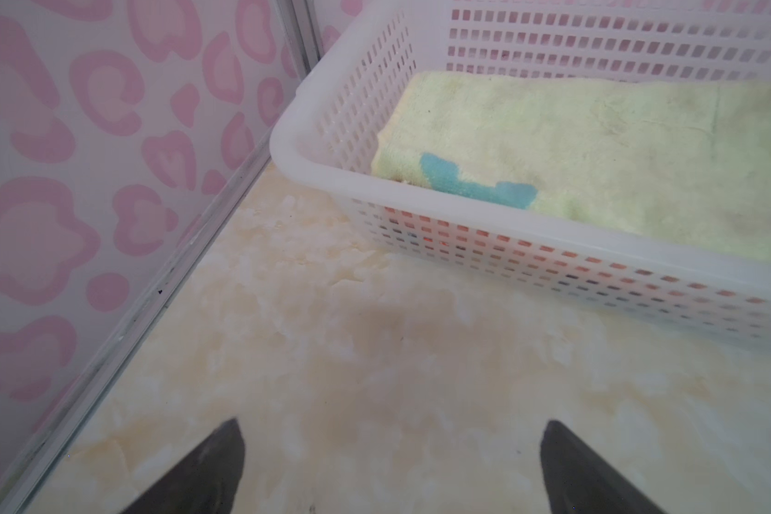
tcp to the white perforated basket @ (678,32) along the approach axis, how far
21.9 cm.
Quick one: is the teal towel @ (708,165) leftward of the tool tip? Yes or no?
No.
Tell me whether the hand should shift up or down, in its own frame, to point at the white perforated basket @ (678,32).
Up.
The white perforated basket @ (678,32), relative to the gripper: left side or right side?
Right.
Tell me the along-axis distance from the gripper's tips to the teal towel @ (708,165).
13.0 cm.
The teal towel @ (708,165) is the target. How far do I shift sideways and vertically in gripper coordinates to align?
Right 19.8 cm, then up 5.2 cm.
